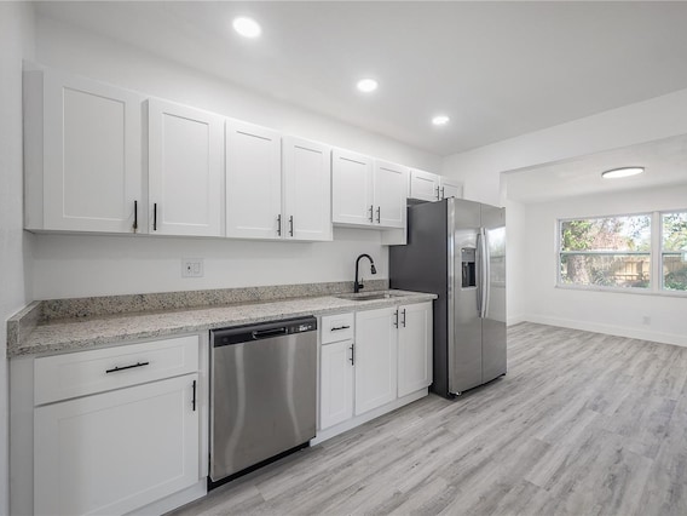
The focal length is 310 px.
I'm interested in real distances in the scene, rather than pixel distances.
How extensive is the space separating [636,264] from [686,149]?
108 inches

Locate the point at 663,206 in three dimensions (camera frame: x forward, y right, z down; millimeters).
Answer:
(4710, 5100, -817)

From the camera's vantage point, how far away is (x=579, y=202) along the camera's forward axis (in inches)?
219

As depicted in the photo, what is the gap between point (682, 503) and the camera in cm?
160

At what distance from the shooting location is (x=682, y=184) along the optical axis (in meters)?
4.52

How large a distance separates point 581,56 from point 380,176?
169 centimetres

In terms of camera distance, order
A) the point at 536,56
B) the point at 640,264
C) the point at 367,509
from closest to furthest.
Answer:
the point at 367,509 < the point at 536,56 < the point at 640,264

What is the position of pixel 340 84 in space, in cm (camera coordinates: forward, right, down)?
(250, -1, -138)

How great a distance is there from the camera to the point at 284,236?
2.43 m

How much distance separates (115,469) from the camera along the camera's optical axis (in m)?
1.51

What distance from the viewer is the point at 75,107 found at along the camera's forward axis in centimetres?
173

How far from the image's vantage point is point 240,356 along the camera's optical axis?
1815 millimetres

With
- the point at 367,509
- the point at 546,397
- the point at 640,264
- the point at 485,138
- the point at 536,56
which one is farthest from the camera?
the point at 640,264

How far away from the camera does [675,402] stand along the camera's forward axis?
2.72 m

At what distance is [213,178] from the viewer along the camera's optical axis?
2131 millimetres

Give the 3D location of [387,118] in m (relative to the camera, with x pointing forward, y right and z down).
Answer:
(3.08, 0.45, -1.38)

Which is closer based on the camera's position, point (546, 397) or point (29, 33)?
point (29, 33)

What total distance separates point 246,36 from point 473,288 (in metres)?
2.71

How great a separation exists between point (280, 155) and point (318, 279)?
117 centimetres

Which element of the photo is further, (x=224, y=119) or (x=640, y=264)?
(x=640, y=264)

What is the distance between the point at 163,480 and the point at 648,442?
3.15 meters

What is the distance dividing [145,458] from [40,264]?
1252mm

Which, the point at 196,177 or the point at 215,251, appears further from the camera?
the point at 215,251
